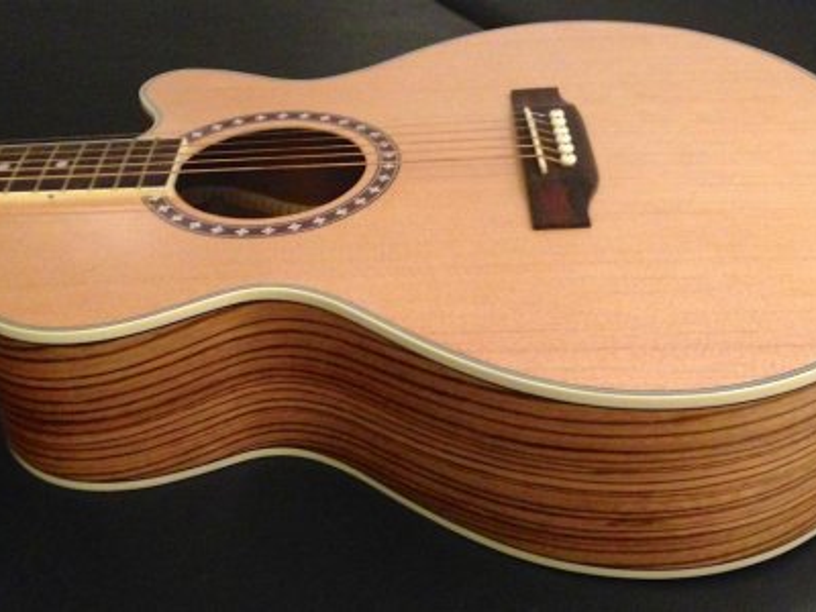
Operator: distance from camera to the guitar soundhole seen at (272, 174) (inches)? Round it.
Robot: 31 in
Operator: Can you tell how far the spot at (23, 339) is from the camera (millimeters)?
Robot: 662 mm
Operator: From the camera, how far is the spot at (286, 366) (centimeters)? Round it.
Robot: 70 cm
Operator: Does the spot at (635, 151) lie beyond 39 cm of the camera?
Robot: yes
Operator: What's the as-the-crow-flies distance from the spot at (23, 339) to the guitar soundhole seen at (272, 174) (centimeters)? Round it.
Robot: 18 cm
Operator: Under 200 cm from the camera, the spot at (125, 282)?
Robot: yes
